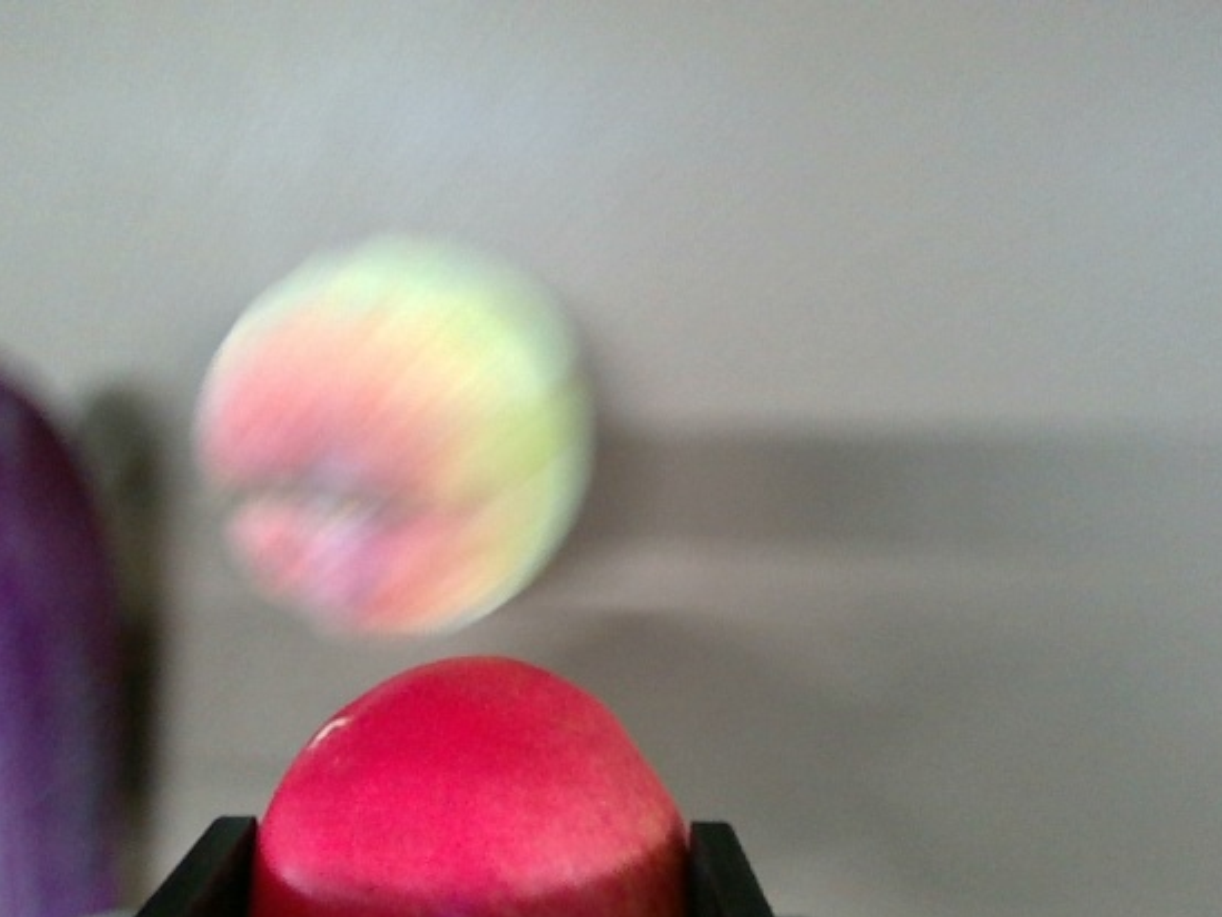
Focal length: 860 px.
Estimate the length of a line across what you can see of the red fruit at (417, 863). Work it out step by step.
Actual size ≈ 6.8 cm
Edge pixels: (257, 863), (684, 863)
Apparent size = 684 − 257 = 427 px
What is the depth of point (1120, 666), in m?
0.226
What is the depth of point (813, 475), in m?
0.221
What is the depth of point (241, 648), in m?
0.247
